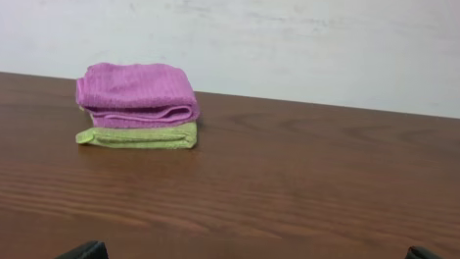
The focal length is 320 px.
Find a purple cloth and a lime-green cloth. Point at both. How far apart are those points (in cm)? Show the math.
Purple cloth: at (136, 96), depth ≈ 42.9 cm
Lime-green cloth: at (164, 137), depth ≈ 43.6 cm
Gap across the image ≈ 6.6 cm
Depth gap = 43.6 - 42.9 = 0.7 cm
Straight-line distance = √(gap across the image² + depth gap²) = √(6.6² + 0.7²) = 6.6 cm
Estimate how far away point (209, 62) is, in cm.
60.4
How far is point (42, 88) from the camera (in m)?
0.567
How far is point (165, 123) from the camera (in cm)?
44.1
